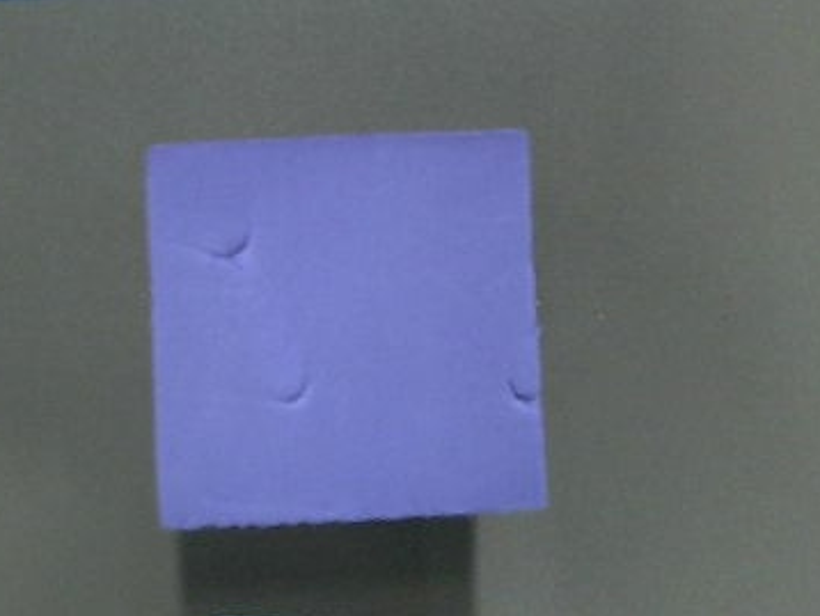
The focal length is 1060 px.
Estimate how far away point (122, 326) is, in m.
0.224
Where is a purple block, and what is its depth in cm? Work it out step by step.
Location: (351, 374)
Edges: (154, 337), (534, 321)
Size in the image = √((534 − 154)² + (337 − 321)²) = 380 px
Real size ≈ 5.9 cm
Distance from the camera = focal length × real size / size in the image = 1060 × 5.9 / 380 = 16.5 cm
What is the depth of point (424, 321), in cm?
16.5
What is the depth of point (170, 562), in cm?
22.4
